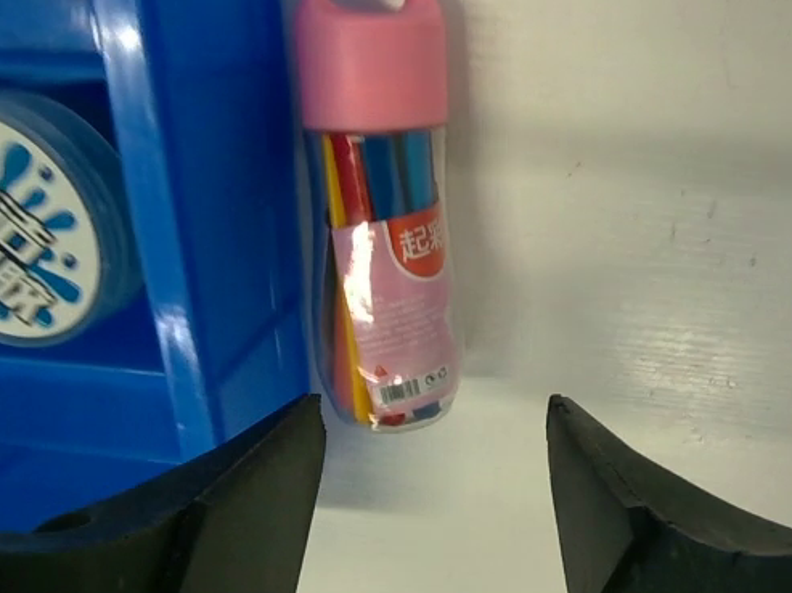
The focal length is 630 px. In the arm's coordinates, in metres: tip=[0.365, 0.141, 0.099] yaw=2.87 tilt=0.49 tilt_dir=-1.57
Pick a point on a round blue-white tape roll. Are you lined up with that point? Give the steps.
Round blue-white tape roll: at (34, 261)
Going straight down, the gripper lands at: (468, 316)
Gap right in the image ≈ -0.101 m
Gap up in the image ≈ 0.031 m
Image right, in the arm's axes = (cos(yaw), sin(yaw)) = (cos(2.87), sin(2.87)) = (-0.963, 0.268)
Image up, in the arm's axes = (-sin(yaw), cos(yaw)) = (-0.268, -0.963)
Move = gap right × image right + gap up × image up = -0.101 × (-0.963, 0.268) + 0.031 × (-0.268, -0.963) = (0.089, -0.057) m
Goal = tip + move = (0.365, 0.141) + (0.089, -0.057) = (0.454, 0.084) m
Length of the move = √(0.089² + (-0.057)²) = 0.106 m
Lined up (within 0.02 m)? 0.106 ≥ 0.02, so no
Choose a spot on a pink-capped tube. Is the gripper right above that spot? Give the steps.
Pink-capped tube: at (373, 61)
Going straight down, the gripper lands at: (468, 316)
Gap right in the image ≈ -0.022 m
Gap up in the image ≈ 0.077 m
Image right, in the arm's axes = (cos(yaw), sin(yaw)) = (cos(2.87), sin(2.87)) = (-0.963, 0.268)
Image up, in the arm's axes = (-sin(yaw), cos(yaw)) = (-0.268, -0.963)
Move = gap right × image right + gap up × image up = -0.022 × (-0.963, 0.268) + 0.077 × (-0.268, -0.963) = (0.001, -0.080) m
Goal = tip + move = (0.365, 0.141) + (0.001, -0.080) = (0.366, 0.061) m
Length of the move = √(0.001² + (-0.080)²) = 0.080 m
Lined up (within 0.02 m)? 0.080 ≥ 0.02, so no
